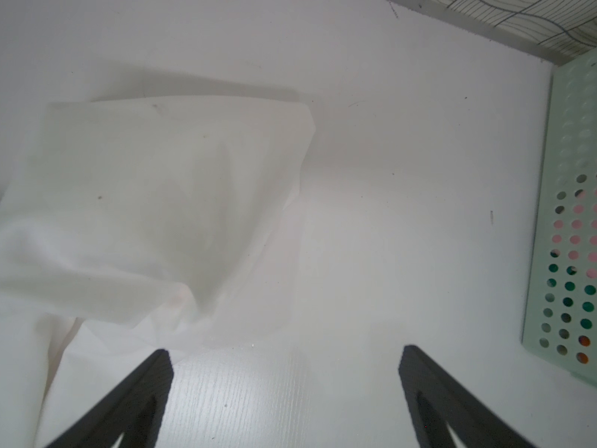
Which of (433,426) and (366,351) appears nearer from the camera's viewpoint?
(433,426)

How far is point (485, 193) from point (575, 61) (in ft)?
0.548

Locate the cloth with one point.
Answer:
(162,195)

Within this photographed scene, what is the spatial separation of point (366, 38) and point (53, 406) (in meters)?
0.438

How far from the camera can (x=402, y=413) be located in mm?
271

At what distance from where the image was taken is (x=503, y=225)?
303mm

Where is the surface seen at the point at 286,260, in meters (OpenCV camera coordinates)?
(-0.012, 0.033, 0.246)

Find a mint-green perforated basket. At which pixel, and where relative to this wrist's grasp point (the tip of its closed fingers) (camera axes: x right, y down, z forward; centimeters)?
(580, 156), offset (29.7, -11.5, 18.1)

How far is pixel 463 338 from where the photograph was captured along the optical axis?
0.288m

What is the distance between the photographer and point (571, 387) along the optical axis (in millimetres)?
327

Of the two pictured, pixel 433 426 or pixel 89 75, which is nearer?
pixel 433 426

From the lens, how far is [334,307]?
10.07 inches

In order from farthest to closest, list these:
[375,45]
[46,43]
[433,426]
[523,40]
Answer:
[523,40], [375,45], [46,43], [433,426]

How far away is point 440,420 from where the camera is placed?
79 millimetres

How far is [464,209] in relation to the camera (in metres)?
0.292

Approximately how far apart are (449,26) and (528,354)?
1.201 feet

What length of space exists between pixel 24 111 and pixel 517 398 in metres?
0.568

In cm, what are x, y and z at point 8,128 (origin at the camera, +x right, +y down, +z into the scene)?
(-24.6, -7.5, 19.6)

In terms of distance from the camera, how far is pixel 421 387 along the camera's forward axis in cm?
8.5
